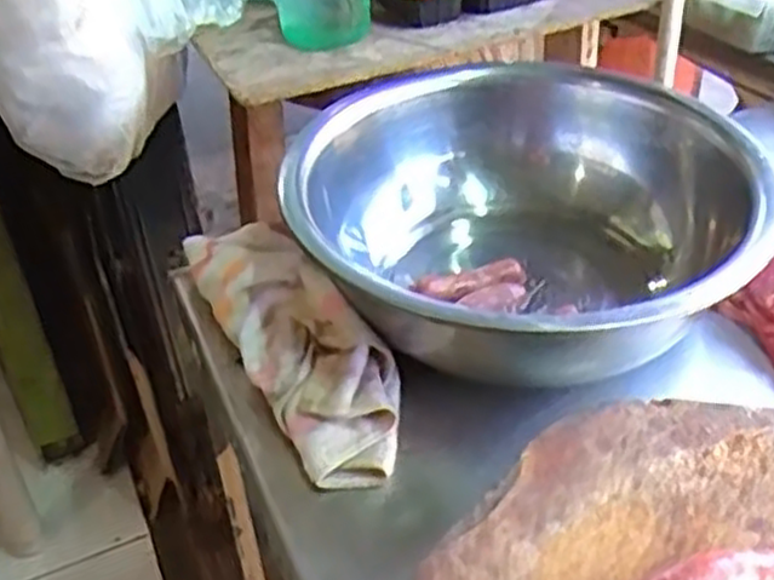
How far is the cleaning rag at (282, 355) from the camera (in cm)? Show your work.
Endpoints: (238, 229), (387, 478)
Actual span ~ 22.4 cm
Span in pixels = sqrt((387 - 238)**2 + (478 - 229)**2) = 290 px
Focal length ~ 890 px
Depth = focal length * actual span / span in pixels = 890 * 22.4 / 290 = 68.7 cm
